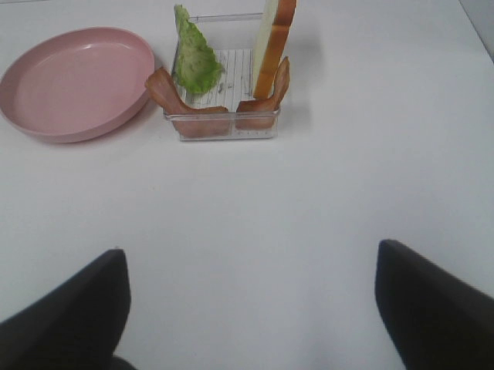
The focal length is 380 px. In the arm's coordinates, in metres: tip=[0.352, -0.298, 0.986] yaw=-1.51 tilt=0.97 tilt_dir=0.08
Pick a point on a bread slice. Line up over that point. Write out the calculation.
Bread slice: pixel (279, 13)
Spot straight below the gripper: below the picture
Offset right in the picture ≈ 0.035 m
Offset up in the picture ≈ 0.314 m
Picture right, in the arm's axes = (cos(yaw), sin(yaw)) = (cos(-1.51), sin(-1.51)) = (0.061, -0.998)
Picture up, in the arm's axes = (-sin(yaw), cos(yaw)) = (0.998, 0.061)
Move = offset right × picture right + offset up × picture up = 0.035 × (0.061, -0.998) + 0.314 × (0.998, 0.061) = (0.316, -0.016) m
New position = tip + move = (0.352, -0.298) + (0.316, -0.016) = (0.668, -0.314) m
Length of the move = √(0.316² + (-0.016)²) = 0.316 m
Already lined up (within 0.02 m)? 0.316 ≥ 0.02, so no
